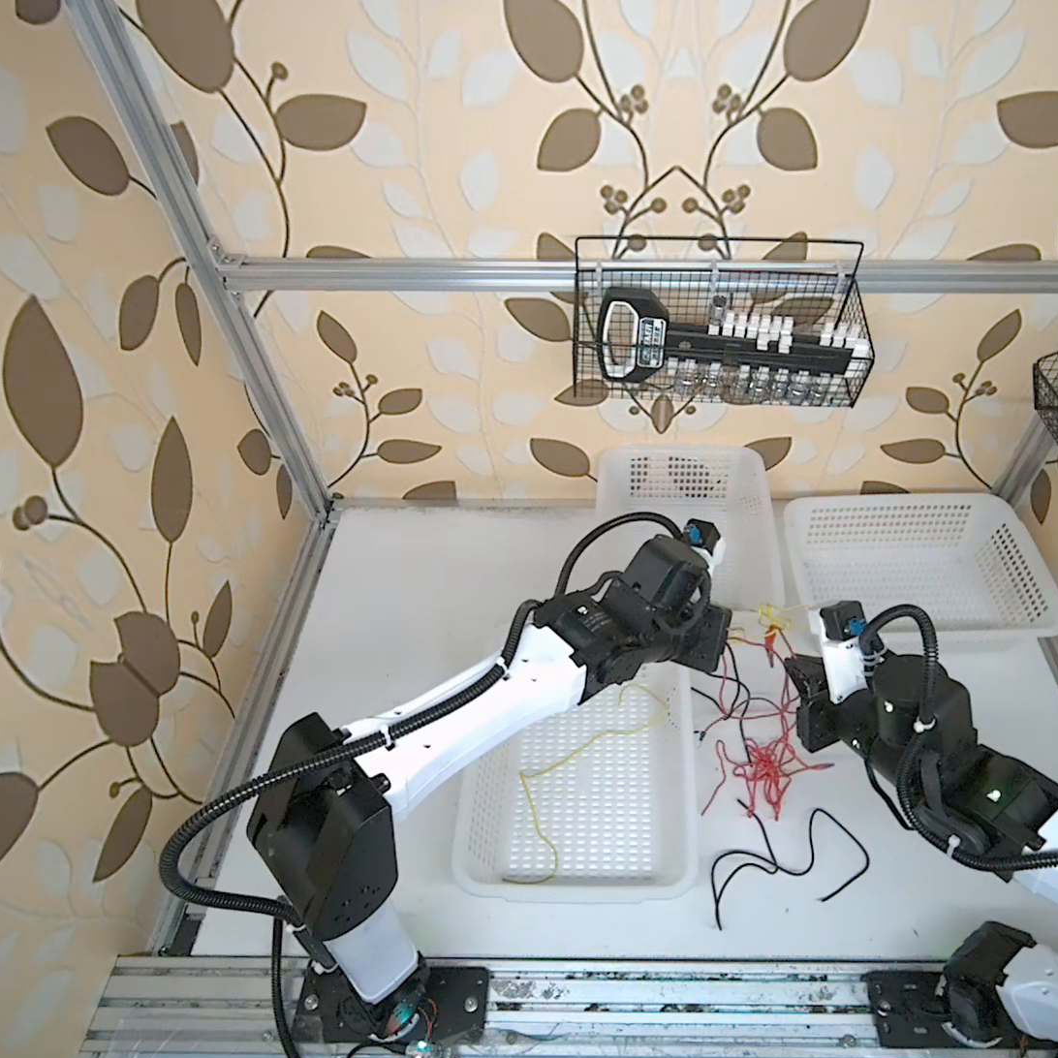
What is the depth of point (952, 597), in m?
1.096
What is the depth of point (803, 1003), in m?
0.761
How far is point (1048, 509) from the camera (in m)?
1.151
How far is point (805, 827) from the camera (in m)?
0.853
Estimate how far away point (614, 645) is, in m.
0.568
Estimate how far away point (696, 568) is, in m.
0.615
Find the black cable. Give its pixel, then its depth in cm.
(771, 857), 84.9 cm
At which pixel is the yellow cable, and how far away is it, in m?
(647, 726), 0.949 m
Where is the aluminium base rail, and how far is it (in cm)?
(761, 1010), 76.3 cm
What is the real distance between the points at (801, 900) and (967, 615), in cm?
51.0
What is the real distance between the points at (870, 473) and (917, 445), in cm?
8.4
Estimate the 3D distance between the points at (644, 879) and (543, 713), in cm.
39.3
